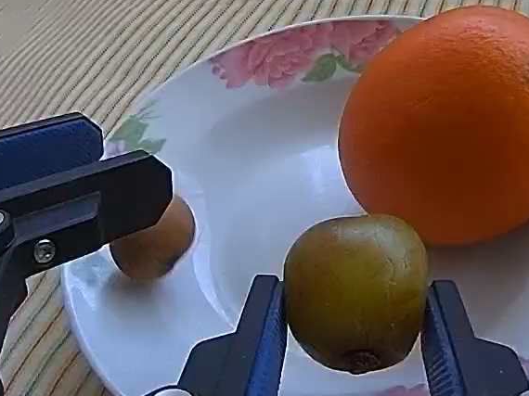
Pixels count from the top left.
**Question:** Would a person facing the camera see the large orange at <465, 123> to the right of the yellow-green fruit at <352, 274>?
**Answer:** no

**Question:** If this photo were turned upside down, would the brown fruit at <146, 253> show up to the right or left of the yellow-green fruit at <352, 274>?
**Answer:** right

**Question:** To shift a digital zoom from framing the brown fruit at <146, 253> to framing the large orange at <465, 123>, which horizontal direction must the view pan in the image, left or right?
**Answer:** right

**Question:** If the photo were read like a map with north at the top, which of the large orange at <465, 123> or the yellow-green fruit at <352, 274> would be further north?
**Answer:** the large orange

